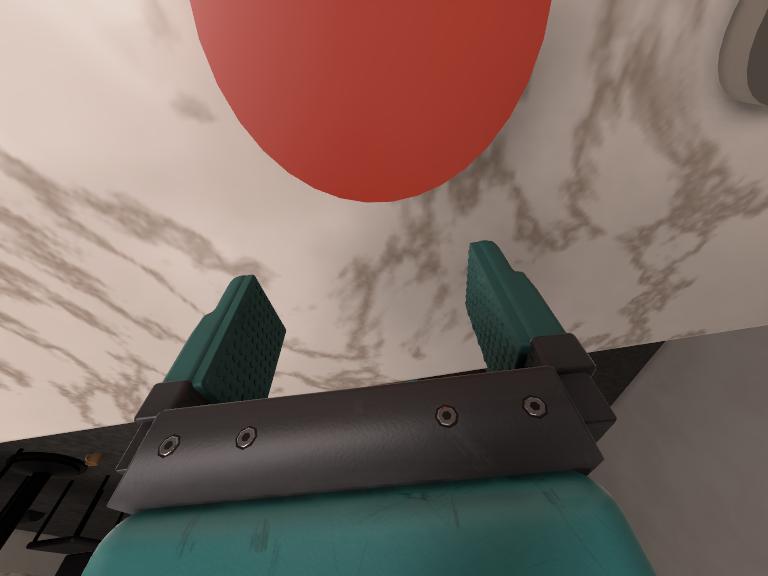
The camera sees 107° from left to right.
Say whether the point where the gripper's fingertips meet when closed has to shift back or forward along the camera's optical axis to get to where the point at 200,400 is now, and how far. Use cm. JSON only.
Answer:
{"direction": "back", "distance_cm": 4.6}

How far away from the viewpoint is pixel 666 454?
6.978ft

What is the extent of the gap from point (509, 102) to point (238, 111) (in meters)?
0.071

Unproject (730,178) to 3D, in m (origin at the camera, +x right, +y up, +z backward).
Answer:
(0.239, 0.075, -0.197)

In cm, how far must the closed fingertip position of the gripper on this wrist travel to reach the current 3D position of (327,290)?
10.9

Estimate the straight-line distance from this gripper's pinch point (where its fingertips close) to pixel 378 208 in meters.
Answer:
0.080

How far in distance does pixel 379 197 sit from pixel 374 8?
43 millimetres

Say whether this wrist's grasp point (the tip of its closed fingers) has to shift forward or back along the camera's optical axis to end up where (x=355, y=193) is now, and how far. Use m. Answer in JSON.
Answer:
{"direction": "back", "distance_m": 0.041}

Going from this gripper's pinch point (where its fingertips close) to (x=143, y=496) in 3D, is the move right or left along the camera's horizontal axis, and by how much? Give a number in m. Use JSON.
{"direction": "left", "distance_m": 0.040}

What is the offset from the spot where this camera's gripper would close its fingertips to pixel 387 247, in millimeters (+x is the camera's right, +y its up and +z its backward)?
(10, 31, -79)

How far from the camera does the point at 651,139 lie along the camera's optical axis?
17.5 cm

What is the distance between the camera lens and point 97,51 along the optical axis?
12.8 cm

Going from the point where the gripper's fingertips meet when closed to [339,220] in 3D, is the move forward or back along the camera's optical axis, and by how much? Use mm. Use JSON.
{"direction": "forward", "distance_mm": 62}

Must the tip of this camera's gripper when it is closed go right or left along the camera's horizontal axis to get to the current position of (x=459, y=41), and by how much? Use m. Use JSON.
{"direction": "right", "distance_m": 0.026}

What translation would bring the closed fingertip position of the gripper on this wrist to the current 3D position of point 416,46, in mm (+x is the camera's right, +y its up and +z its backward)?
(15, 59, 64)

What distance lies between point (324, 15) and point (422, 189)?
4.7cm

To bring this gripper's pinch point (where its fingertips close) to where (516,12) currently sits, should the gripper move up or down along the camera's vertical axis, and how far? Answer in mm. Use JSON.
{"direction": "up", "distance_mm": 64}

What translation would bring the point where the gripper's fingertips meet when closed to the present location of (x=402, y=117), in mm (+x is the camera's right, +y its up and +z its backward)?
(13, 48, 54)

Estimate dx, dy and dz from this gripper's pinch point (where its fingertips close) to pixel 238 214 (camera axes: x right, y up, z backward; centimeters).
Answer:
(-8.6, 4.9, -5.3)

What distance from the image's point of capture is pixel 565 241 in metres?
0.220
